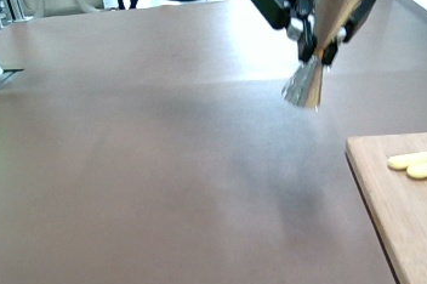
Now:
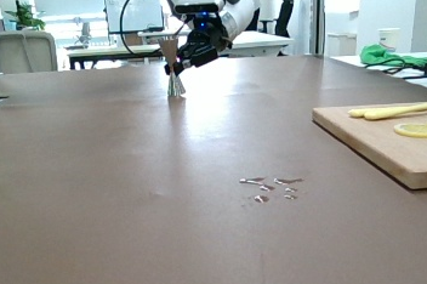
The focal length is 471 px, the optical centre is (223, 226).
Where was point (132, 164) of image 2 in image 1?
[106, 246]
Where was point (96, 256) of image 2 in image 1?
out of view
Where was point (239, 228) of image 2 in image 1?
out of view
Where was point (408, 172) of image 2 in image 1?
out of view
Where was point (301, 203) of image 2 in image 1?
out of view
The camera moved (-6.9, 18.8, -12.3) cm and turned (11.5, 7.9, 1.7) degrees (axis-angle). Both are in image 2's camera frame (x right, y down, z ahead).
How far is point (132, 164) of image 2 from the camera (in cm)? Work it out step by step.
In image 1: (106, 246)
Lens distortion: small
Corrected for the turn = (106, 246) rotated by (-11.5, -7.9, -1.7) degrees = (31, 351)
Shift in y = 351 − 164 = 187 px
Pixels from centre = 351 − 226 = 125 px
Depth = (focal length × move down − pixels from centre × move ahead) / shift = (471 × 18.8 − 125 × (-12.3)) / 187 = (8854.8 − (-1537.5)) / 187 = 10392.3 / 187 = 55.6 cm
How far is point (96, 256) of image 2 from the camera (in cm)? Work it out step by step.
In image 1: out of view, so can't triangulate
Estimated depth ≈ 34.1 cm
